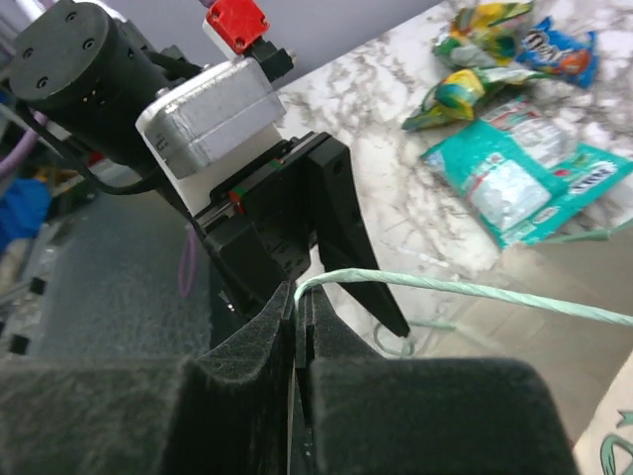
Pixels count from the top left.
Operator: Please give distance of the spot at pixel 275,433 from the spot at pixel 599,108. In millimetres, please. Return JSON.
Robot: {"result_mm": 508}
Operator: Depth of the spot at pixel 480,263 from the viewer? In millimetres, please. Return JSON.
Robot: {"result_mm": 390}
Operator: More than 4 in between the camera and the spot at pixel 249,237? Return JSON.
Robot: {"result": true}
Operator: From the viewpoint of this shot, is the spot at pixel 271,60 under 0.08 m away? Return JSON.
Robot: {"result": false}
